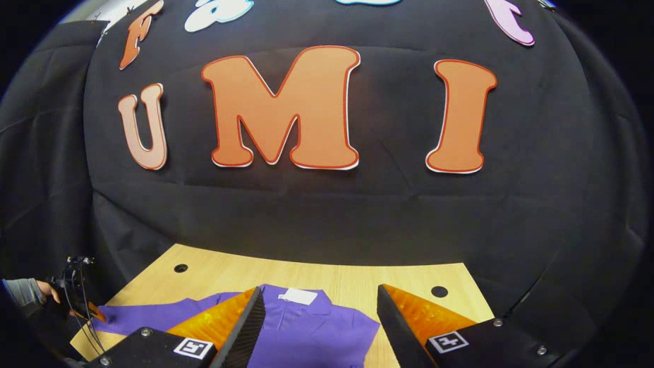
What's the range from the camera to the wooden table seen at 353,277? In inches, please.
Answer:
It's 25.3 in away.
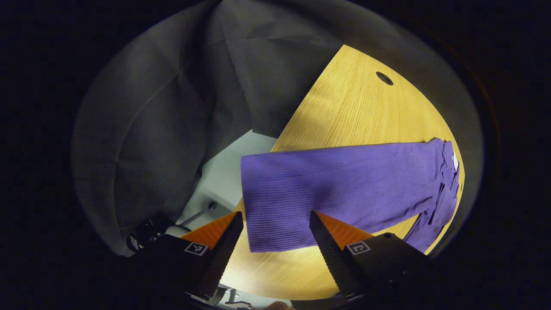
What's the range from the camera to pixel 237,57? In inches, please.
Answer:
It's 14.3 in away.
